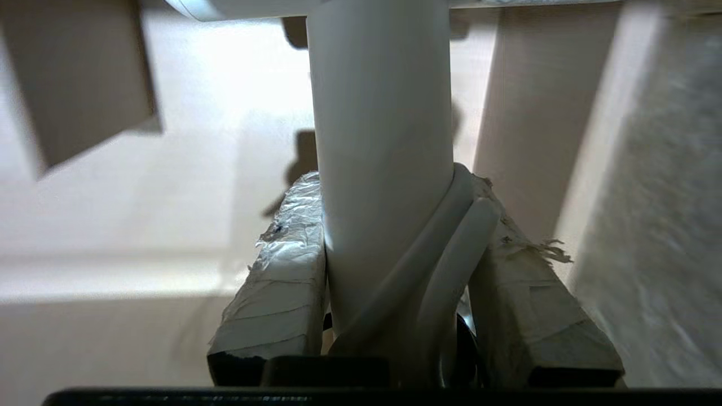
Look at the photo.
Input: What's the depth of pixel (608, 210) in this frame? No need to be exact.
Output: 11 in
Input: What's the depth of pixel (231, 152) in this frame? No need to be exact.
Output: 11 in
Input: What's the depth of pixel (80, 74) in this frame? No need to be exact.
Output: 8 in
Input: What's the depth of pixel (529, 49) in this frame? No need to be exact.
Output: 10 in
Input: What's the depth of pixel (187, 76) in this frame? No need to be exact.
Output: 10 in
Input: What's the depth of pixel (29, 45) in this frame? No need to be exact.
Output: 7 in
